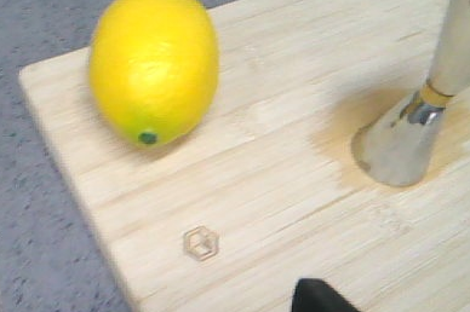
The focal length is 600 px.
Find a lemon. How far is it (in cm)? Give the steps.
Position in the image: (154, 44)
Edges: (89, 65), (217, 65)
Size in the image = 217 - 89 = 128 px
True size ~ 6.0 cm
Distance = focal length * true size / size in the image = 600 * 6.0 / 128 = 28.1 cm
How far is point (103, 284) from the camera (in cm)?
28.2
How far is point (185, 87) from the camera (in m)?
0.27
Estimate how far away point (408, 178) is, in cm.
30.8
